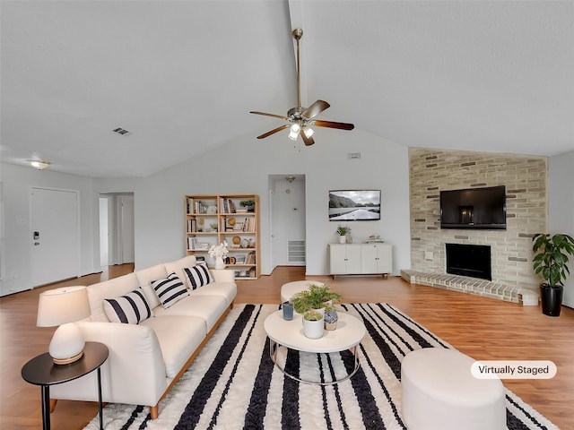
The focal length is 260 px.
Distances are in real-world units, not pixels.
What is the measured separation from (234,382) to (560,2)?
3.40m

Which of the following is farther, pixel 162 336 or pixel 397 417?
pixel 162 336

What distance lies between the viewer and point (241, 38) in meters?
2.67

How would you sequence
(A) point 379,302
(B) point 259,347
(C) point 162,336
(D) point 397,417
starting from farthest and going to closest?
1. (A) point 379,302
2. (B) point 259,347
3. (C) point 162,336
4. (D) point 397,417

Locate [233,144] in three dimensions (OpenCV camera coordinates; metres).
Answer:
(-1.16, -1.53, 5.62)

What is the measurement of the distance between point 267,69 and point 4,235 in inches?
204

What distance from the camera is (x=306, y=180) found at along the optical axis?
5.52 meters

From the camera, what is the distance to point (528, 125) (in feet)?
10.00

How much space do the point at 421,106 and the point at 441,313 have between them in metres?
2.74

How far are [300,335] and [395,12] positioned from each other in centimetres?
273

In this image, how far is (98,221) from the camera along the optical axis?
240 inches

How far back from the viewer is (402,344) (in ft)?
8.26

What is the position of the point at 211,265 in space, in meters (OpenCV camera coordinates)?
(-1.62, 1.08, 5.53)

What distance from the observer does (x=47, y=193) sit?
5.11 m

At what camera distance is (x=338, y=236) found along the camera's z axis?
552 centimetres

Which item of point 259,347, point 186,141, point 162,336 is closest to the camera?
point 162,336

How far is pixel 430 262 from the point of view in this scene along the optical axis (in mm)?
5062

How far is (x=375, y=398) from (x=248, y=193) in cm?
424

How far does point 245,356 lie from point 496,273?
4261mm

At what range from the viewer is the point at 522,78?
7.72 feet

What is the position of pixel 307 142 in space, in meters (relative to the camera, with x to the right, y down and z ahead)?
(0.25, -0.91, 3.27)

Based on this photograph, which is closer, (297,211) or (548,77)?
(548,77)

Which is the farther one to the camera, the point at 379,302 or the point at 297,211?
the point at 297,211
